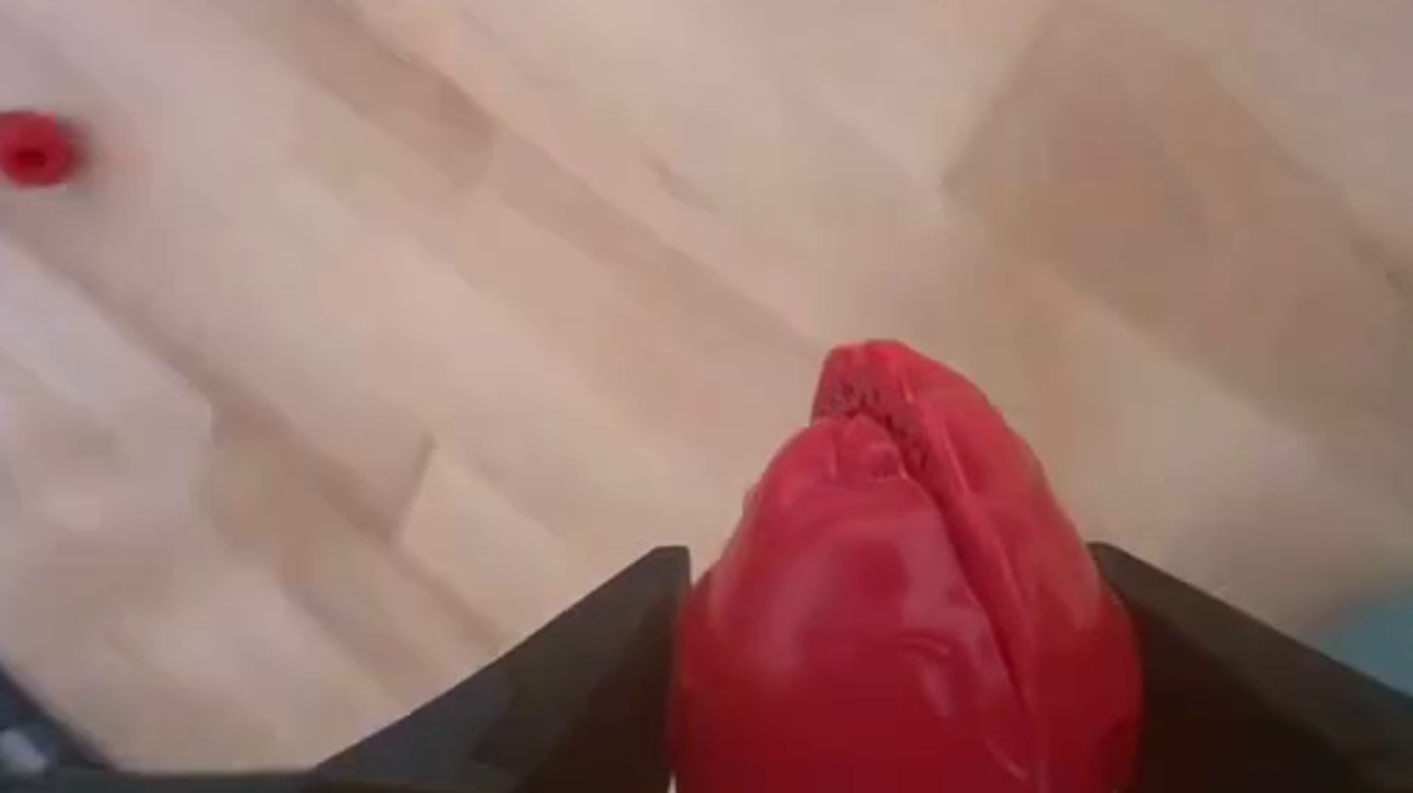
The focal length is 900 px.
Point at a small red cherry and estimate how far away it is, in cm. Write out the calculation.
Pixel: (29, 148)
Opposite edges: (30, 112), (30, 184)
Apparent size = 184 - 112 = 72 px
True size ≈ 2.2 cm
Depth = focal length * true size / apparent size = 900 * 2.2 / 72 = 27.5 cm
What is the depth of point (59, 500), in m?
0.339
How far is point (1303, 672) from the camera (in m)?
0.072
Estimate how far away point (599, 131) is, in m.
0.216
